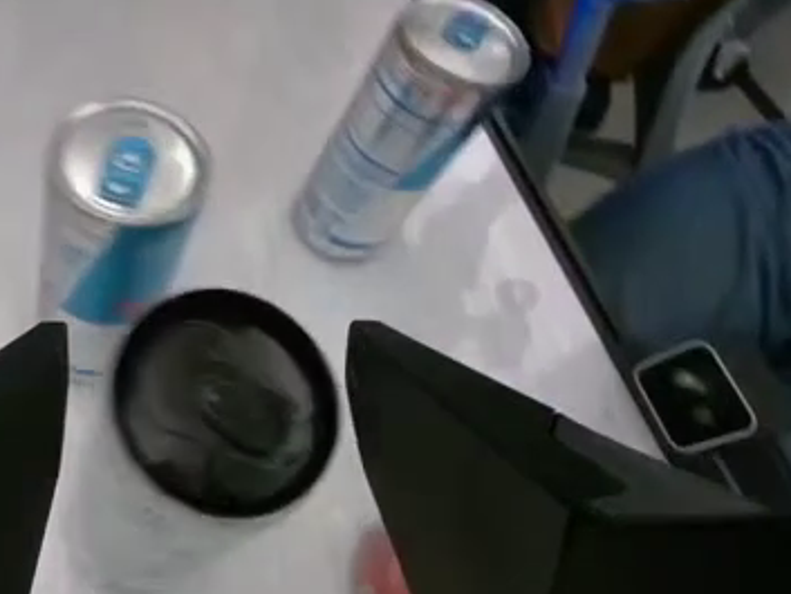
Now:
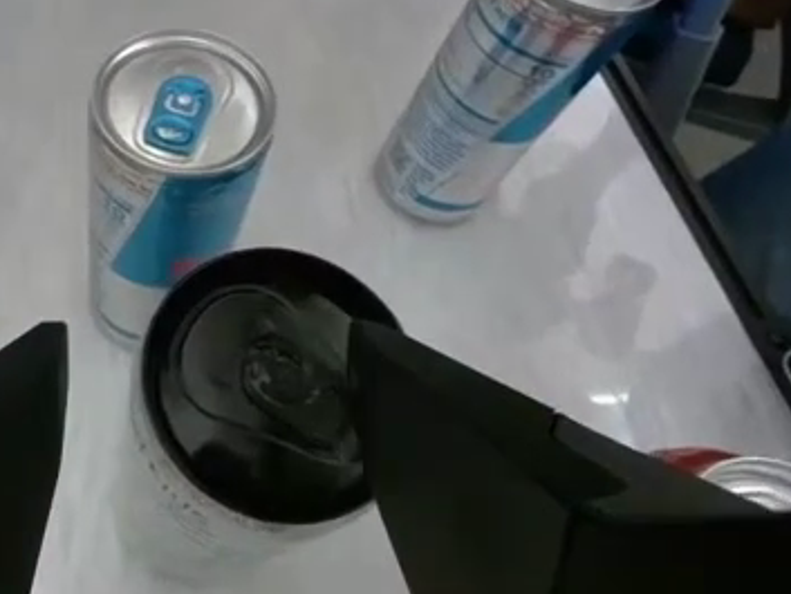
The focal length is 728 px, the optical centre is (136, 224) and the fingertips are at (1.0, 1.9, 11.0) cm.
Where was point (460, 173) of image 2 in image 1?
[366, 216]
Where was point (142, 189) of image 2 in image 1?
[94, 237]
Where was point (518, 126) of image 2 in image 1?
[414, 177]
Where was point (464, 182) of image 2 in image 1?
[371, 224]
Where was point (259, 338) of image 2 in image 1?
[207, 365]
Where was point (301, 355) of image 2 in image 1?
[241, 378]
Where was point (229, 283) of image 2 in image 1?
[182, 319]
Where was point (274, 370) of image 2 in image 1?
[221, 392]
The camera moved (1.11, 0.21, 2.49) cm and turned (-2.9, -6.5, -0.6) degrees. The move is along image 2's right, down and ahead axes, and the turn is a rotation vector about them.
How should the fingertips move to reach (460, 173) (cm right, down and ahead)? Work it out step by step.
Same point in image 1: (366, 216)
Lens distortion: small
With the camera's turn undone = (366, 216) rotated by (2.9, 6.5, 0.6) degrees = (461, 181)
Disparity in y = 181 - 173 = 8 px, too small to triangulate
Depth ≈ 30.8 cm
Right of the camera = (x - centre x) · depth / focal length = (460 - 136) · 30.8 / 728 = 13.7 cm
Down from the camera = (y - centre y) · depth / focal length = (173 - 224) · 30.8 / 728 = -2.2 cm
Offset = (right, down, depth) - fingertips = (13.7, -2.2, 30.8) - (1.0, 1.9, 11.0) = (12.7, -4.1, 19.8) cm
Between the fingers? no
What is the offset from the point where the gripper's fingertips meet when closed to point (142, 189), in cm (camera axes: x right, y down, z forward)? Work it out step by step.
Same point in image 1: (94, 237)
Lens distortion: small
With the camera's turn undone = (94, 237) rotated by (2.9, 6.5, 0.6) degrees = (177, 200)
Disparity in x = 177 - 142 = 35 px
Pixels from centre = 177 - 136 = 41 px
Depth = (focal length · move right - pixels from centre · move ahead) / disparity = (728 · 1.11 - 41 · 2.49) / 35 = (808.08 - 102.09) / 35 = 705.99 / 35 = 20.2 cm
Right of the camera = (x - centre x) · depth / focal length = (142 - 136) · 20.2 / 728 = 0.2 cm
Down from the camera = (y - centre y) · depth / focal length = (189 - 224) · 20.2 / 728 = -1.0 cm
Offset = (right, down, depth) - fingertips = (0.2, -1.0, 20.2) - (1.0, 1.9, 11.0) = (-0.8, -2.9, 9.2) cm
Between the fingers? no
